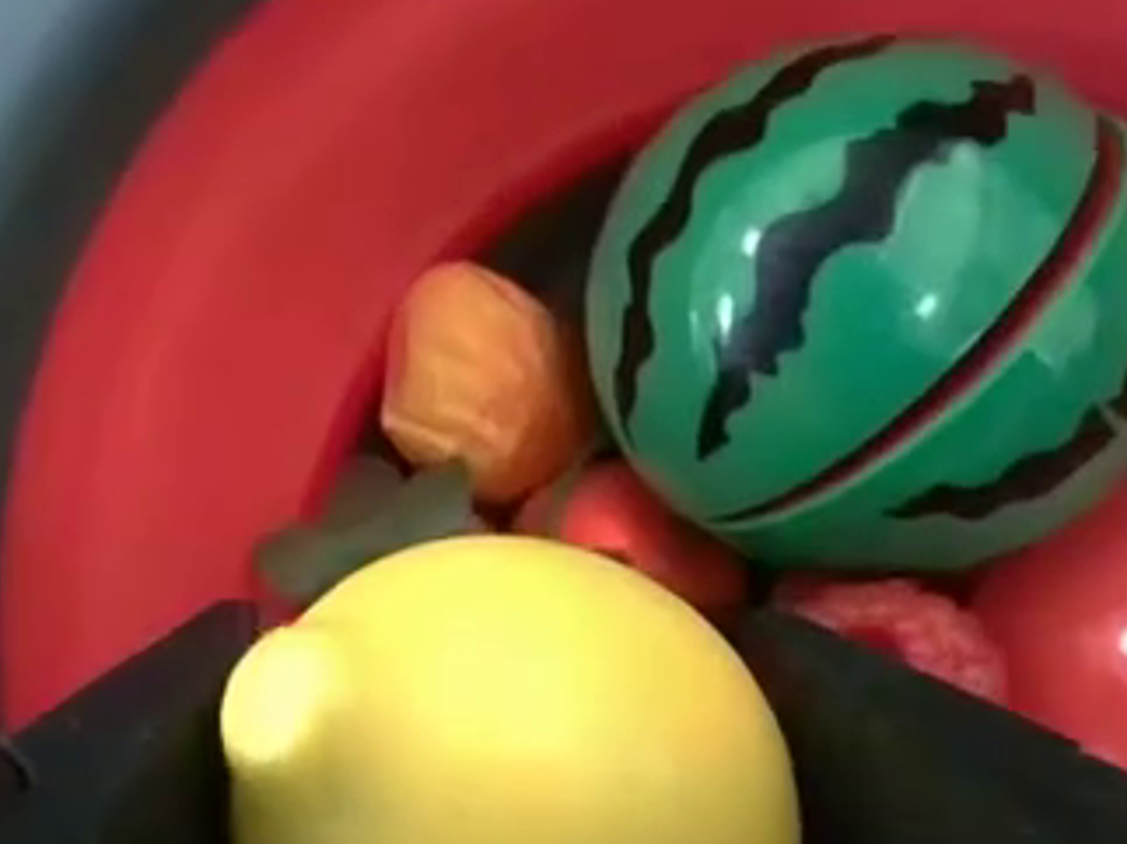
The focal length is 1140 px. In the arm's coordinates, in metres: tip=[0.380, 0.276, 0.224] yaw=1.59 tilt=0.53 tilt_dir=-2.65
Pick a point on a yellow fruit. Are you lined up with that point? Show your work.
Yellow fruit: pixel (505, 747)
Going straight down, the gripper lands at: (506, 653)
Error right in the image: about 0.006 m
Error up in the image: about -0.005 m
Image right, in the arm's axes = (cos(yaw), sin(yaw)) = (cos(1.59), sin(1.59)) = (-0.019, 1.000)
Image up, in the arm's axes = (-sin(yaw), cos(yaw)) = (-1.000, -0.019)
Move = error right * image right + error up * image up = 0.006 * (-0.019, 1.000) + (-0.005) * (-1.000, -0.019) = (0.005, 0.006) m
New position = tip + move = (0.380, 0.276) + (0.005, 0.006) = (0.385, 0.282) m
Distance to move = sqrt(0.005^2 + 0.006^2) = 0.008 m
Lined up (within 0.02 m)? 0.008 < 0.02, so yes
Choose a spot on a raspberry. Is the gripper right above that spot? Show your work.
Raspberry: pixel (894, 618)
Going straight down, the gripper lands at: (506, 653)
Error right in the image: about 0.037 m
Error up in the image: about 0.003 m
Image right, in the arm's axes = (cos(yaw), sin(yaw)) = (cos(1.59), sin(1.59)) = (-0.019, 1.000)
Image up, in the arm's axes = (-sin(yaw), cos(yaw)) = (-1.000, -0.019)
Move = error right * image right + error up * image up = 0.037 * (-0.019, 1.000) + 0.003 * (-1.000, -0.019) = (-0.004, 0.037) m
New position = tip + move = (0.380, 0.276) + (-0.004, 0.037) = (0.376, 0.313) m
Distance to move = sqrt((-0.004)^2 + 0.037^2) = 0.037 m
Lined up (within 0.02 m)? 0.037 >= 0.02, so no
